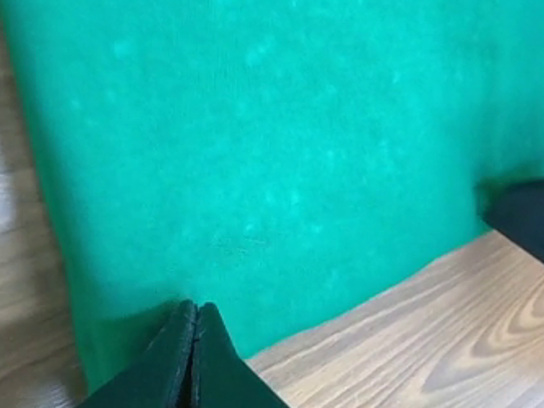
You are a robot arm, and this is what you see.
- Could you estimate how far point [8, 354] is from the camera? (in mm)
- About 136 millimeters.
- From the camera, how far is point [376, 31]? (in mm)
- About 193 millimeters.
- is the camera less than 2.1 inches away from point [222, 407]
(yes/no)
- No.
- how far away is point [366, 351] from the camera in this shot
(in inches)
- About 8.9 inches.
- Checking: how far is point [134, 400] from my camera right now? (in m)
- About 0.085 meters.
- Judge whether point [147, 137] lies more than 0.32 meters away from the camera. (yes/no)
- No.
